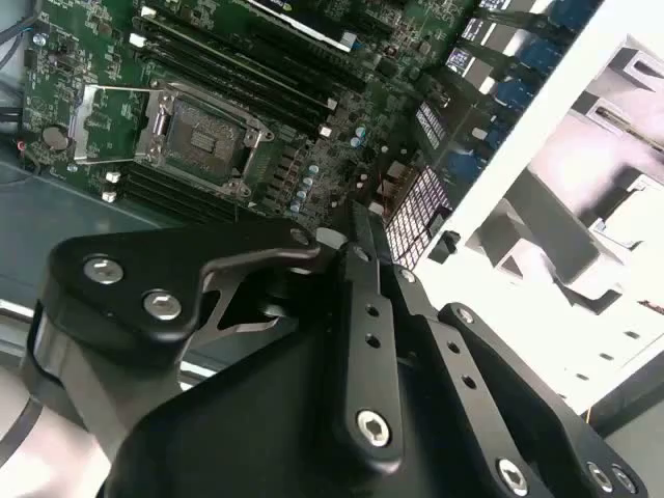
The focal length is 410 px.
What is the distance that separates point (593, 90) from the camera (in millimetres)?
320

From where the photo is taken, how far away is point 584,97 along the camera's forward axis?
0.32 m

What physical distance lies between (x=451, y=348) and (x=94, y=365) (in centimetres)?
7.3

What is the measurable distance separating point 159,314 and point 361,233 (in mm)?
82

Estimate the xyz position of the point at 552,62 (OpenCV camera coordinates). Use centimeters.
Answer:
(9.7, -8.0, 17.7)

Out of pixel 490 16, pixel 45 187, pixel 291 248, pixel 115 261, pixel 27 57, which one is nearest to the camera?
pixel 115 261

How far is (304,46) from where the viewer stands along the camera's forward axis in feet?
0.98

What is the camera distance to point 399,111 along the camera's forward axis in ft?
1.07

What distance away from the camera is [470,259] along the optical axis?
16.32 inches

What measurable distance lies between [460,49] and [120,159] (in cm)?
28.7

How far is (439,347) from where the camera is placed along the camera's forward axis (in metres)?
0.09

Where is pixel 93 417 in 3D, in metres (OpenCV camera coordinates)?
(-0.038, 0.028, 0.066)

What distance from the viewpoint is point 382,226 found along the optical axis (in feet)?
0.51

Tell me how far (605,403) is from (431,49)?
2.01 m

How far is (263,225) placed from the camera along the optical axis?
0.11m

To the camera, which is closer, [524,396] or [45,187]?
[524,396]

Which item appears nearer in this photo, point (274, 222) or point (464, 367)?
point (464, 367)

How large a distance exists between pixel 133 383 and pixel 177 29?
303mm

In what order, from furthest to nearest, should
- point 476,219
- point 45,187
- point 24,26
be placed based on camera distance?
point 45,187, point 24,26, point 476,219

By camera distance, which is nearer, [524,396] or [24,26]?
[524,396]

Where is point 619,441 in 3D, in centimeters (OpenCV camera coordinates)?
(126.4, 85.1, 177.4)

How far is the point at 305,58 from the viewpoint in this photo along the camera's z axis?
305mm

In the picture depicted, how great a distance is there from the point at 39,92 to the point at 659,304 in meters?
0.63
